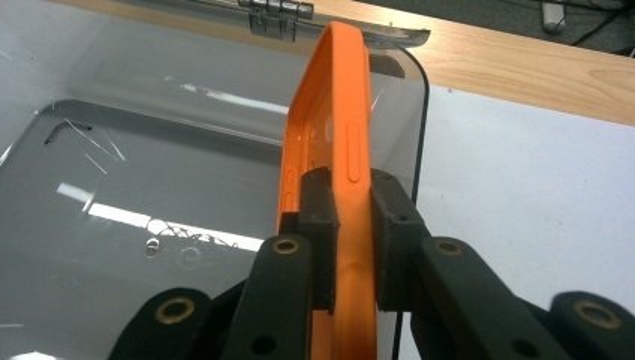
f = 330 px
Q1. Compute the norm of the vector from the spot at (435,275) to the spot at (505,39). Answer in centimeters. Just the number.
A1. 30.8

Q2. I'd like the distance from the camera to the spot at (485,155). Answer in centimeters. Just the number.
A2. 21.9

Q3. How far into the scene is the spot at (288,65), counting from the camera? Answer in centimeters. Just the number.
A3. 24.5

